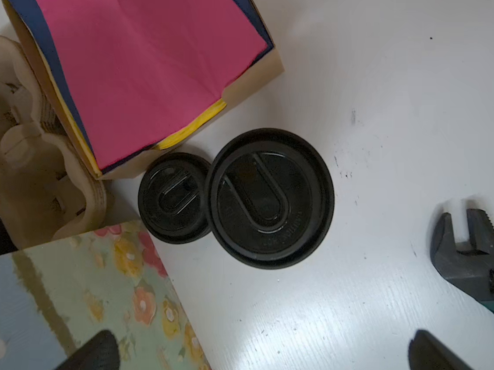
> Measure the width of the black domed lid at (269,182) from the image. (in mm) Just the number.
82
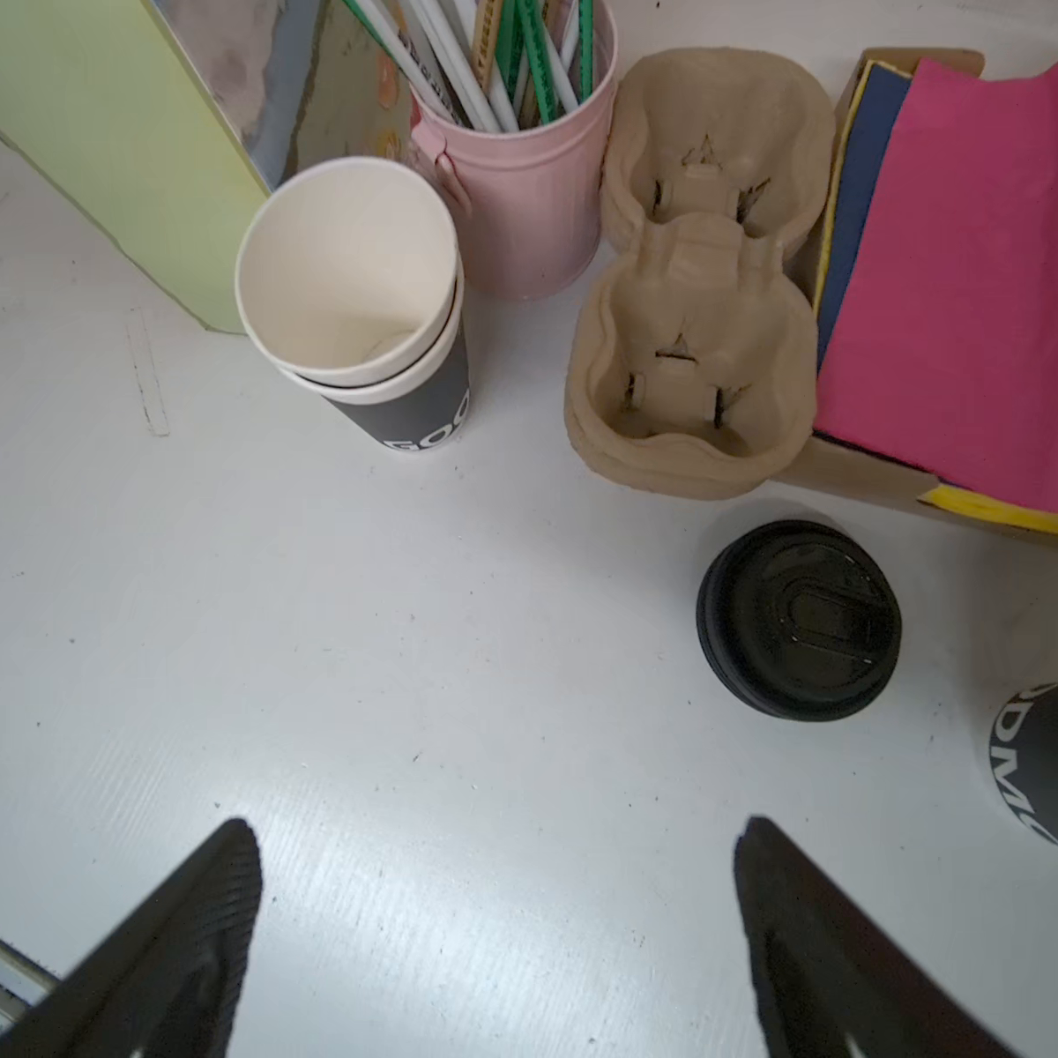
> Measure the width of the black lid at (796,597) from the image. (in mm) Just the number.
88
